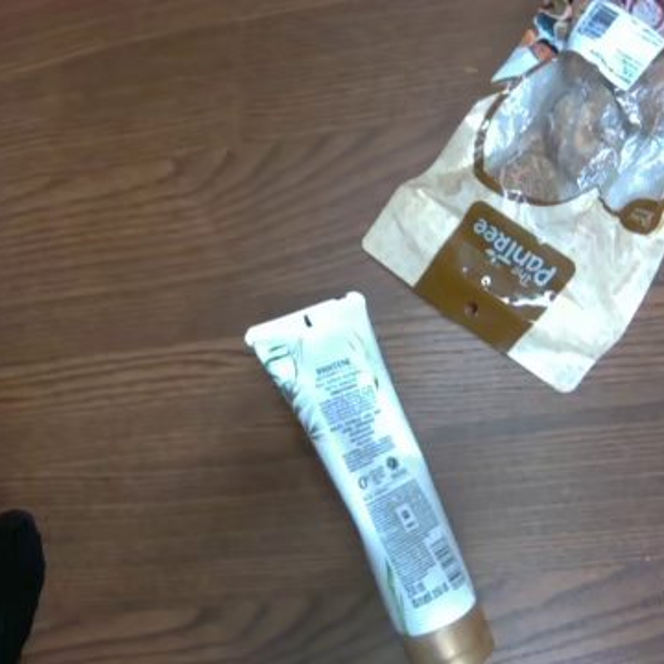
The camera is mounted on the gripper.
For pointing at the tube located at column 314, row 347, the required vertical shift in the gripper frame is down.
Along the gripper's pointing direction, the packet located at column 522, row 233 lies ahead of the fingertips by 10.8 inches.
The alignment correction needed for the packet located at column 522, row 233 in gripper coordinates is 4.1 inches right and 1.2 inches down.
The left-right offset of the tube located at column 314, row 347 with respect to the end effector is 0.8 inches left.
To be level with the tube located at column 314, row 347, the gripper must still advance 9.3 inches.
